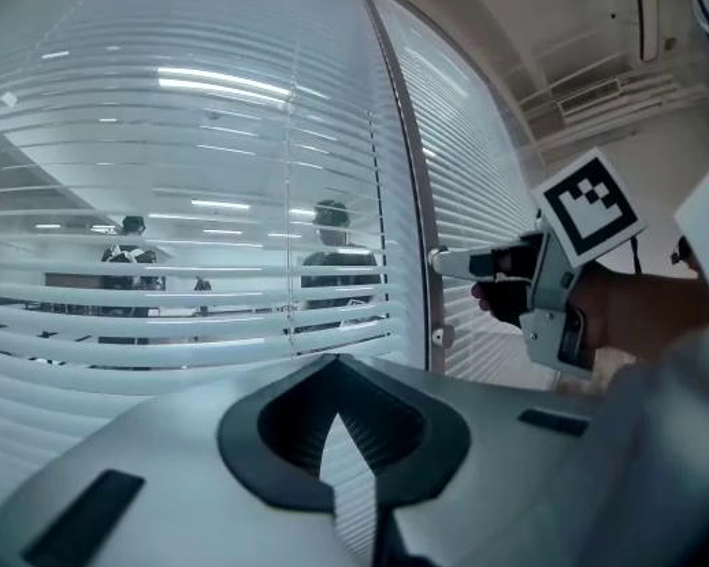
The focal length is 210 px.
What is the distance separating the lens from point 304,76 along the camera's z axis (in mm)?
174

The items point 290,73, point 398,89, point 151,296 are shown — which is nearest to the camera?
point 151,296

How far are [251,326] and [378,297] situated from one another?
0.135 metres

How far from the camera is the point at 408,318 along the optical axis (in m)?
0.252

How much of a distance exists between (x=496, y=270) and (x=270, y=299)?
0.619 ft

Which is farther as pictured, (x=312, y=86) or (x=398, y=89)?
(x=398, y=89)

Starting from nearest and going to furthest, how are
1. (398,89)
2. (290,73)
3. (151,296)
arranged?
(151,296), (290,73), (398,89)

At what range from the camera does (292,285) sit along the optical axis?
17.7 cm

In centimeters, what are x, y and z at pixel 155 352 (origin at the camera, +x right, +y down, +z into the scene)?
(-14.1, 5.5, 10.9)

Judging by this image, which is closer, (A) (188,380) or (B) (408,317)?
(A) (188,380)

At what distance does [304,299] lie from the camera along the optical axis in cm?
18.2

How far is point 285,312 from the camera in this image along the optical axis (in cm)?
17.1

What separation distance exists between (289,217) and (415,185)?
169 mm

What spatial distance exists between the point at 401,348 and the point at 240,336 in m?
0.179

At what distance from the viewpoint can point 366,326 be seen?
0.219 m

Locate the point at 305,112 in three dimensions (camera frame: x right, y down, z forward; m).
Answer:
(-0.051, -0.190, 0.181)

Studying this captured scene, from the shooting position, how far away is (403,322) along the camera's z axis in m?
0.249

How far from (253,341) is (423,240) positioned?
0.212 meters

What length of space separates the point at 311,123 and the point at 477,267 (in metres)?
0.226

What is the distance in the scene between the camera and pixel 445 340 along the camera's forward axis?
24.1 centimetres

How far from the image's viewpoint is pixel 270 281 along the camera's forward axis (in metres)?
0.170

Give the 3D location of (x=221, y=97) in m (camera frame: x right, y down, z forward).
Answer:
(-0.127, -0.178, 0.128)
